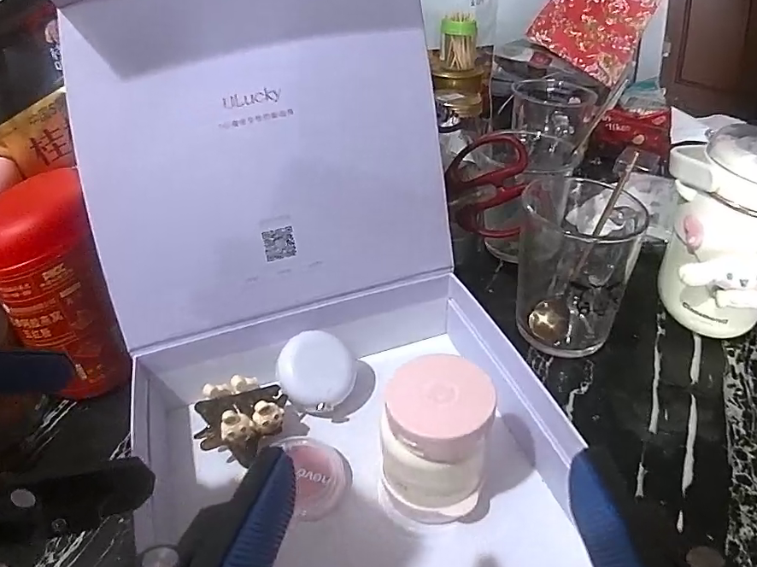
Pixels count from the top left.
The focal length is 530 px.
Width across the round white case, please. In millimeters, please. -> 51mm
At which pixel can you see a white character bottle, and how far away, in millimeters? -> (727, 246), 328mm
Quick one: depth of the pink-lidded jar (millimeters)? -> 221mm
